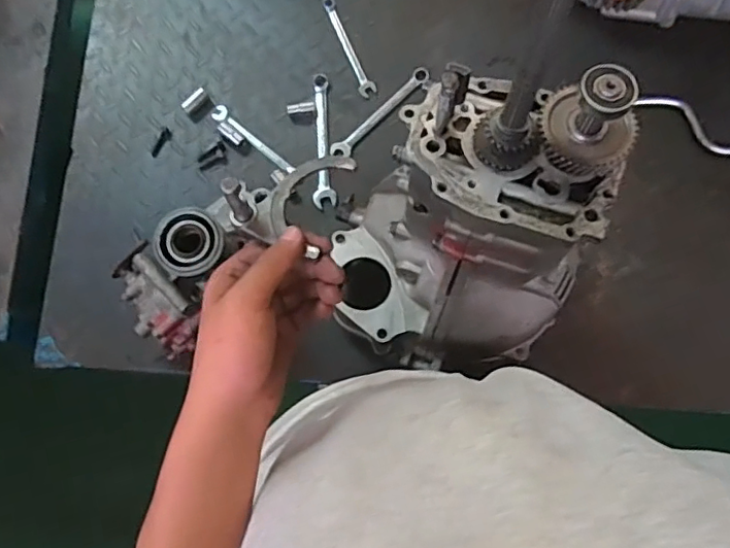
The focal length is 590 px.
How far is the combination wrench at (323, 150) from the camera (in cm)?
82.3
